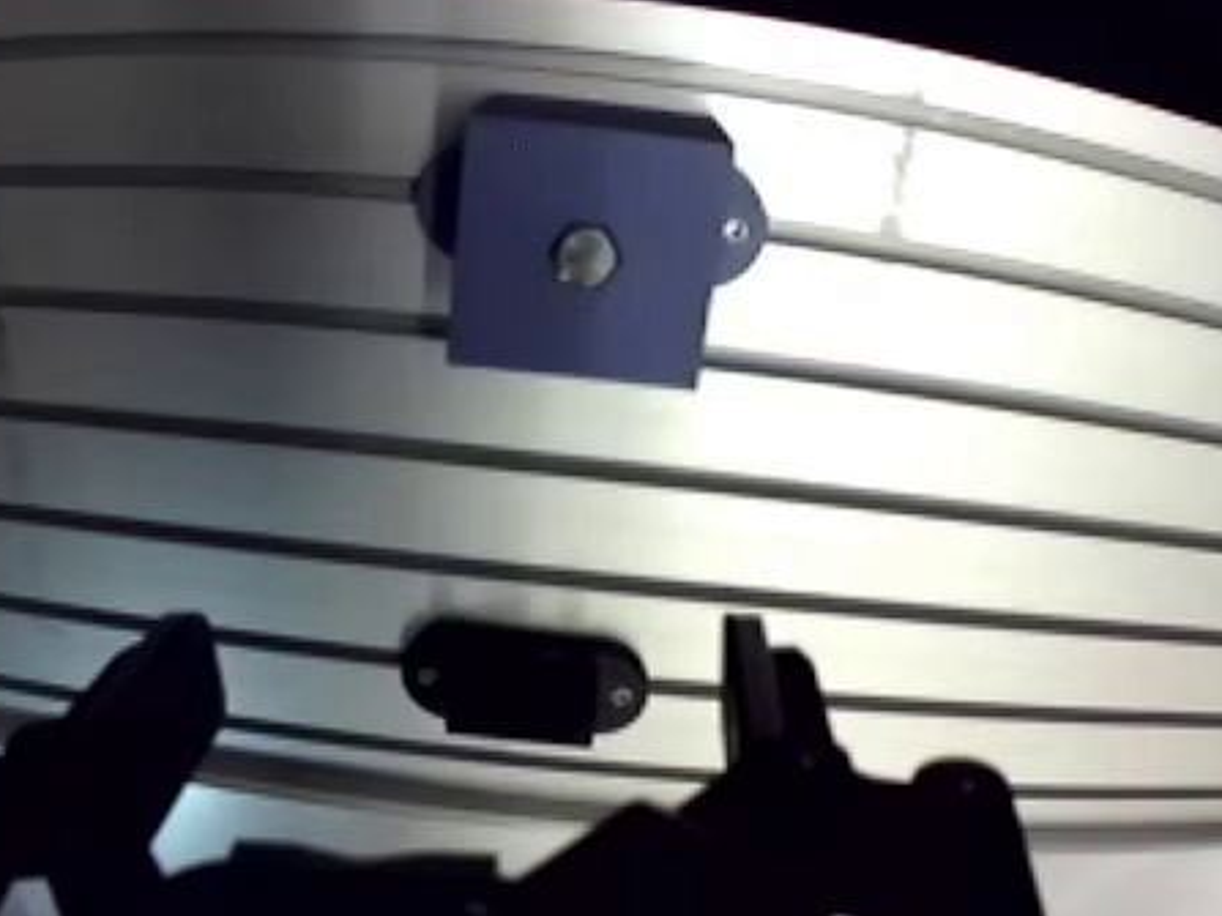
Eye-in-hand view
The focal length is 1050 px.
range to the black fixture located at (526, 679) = 429 mm.
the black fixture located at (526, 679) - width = 47 mm.
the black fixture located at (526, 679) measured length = 105 mm.
